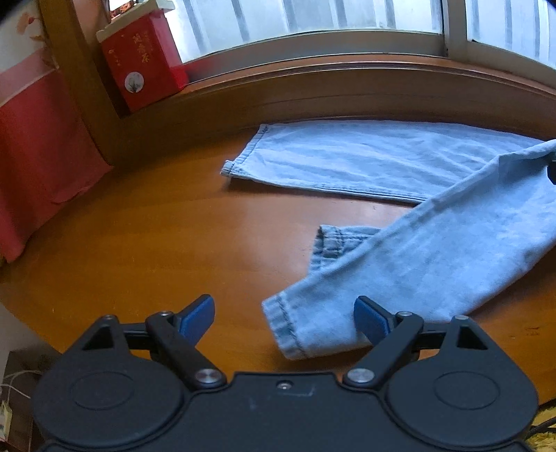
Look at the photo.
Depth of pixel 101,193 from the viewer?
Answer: around 16 inches
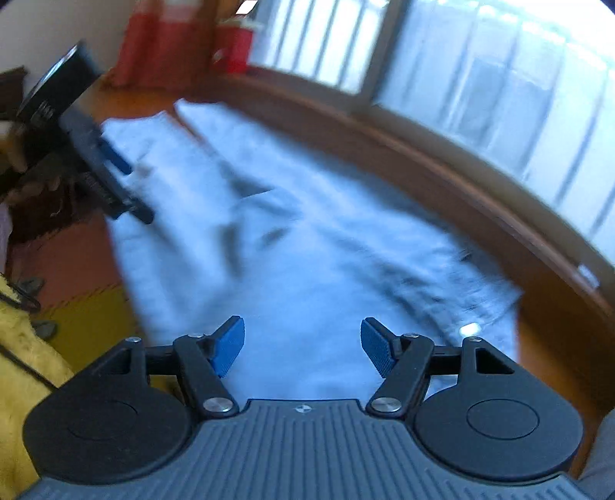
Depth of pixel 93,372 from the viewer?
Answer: around 2 inches
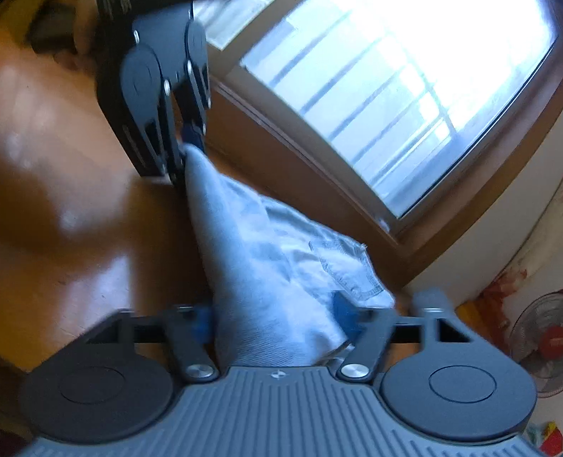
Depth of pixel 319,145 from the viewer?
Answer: around 20 inches
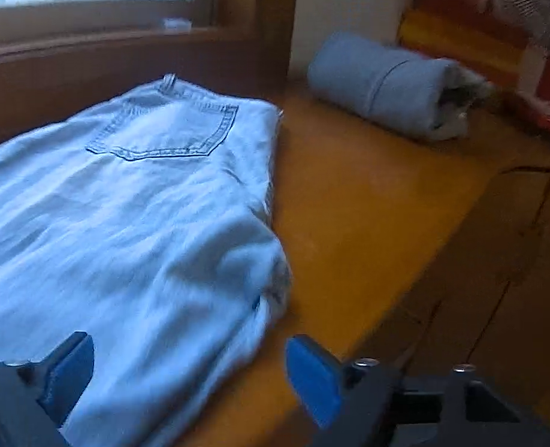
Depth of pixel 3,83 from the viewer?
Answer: around 14 inches
